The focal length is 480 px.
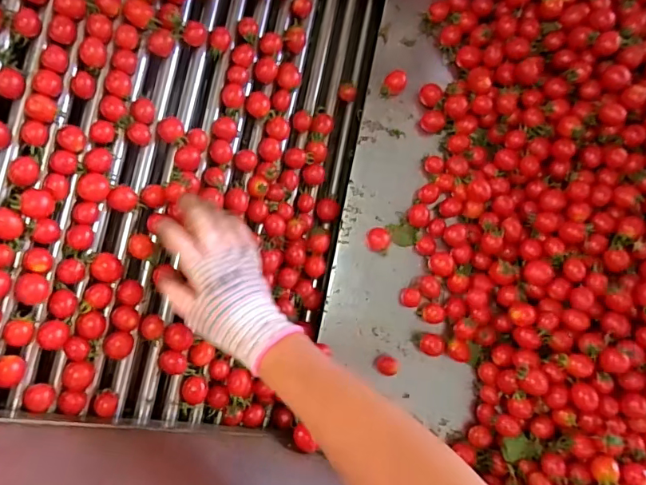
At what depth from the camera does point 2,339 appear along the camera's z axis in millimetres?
444

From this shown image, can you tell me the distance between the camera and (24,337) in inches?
17.47

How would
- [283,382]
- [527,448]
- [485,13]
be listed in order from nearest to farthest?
1. [283,382]
2. [527,448]
3. [485,13]

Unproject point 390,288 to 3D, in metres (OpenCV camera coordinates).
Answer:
(0.083, 0.058, 0.617)

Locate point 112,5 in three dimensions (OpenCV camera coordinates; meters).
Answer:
(-0.221, -0.249, 0.486)

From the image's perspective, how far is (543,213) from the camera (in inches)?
23.32

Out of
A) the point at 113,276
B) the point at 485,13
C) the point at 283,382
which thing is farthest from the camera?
the point at 485,13

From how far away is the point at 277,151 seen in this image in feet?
1.92

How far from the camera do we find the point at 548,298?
596 mm

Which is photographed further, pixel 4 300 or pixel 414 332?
pixel 414 332

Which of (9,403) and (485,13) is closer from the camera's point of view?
(9,403)

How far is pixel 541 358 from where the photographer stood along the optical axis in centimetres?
58.4

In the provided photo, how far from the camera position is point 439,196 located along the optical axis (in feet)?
2.07

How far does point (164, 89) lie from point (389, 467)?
44.7 centimetres

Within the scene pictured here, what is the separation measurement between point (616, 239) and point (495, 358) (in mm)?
191

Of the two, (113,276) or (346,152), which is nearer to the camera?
(113,276)

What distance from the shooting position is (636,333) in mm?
566

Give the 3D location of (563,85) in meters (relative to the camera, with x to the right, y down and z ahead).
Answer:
(0.285, -0.187, 0.602)

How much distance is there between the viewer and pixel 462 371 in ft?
2.01

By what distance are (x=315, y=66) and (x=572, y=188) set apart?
1.149ft

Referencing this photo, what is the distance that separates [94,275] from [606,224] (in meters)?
0.58

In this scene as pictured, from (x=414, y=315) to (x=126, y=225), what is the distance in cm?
36.3

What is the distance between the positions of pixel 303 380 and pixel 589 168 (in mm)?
431
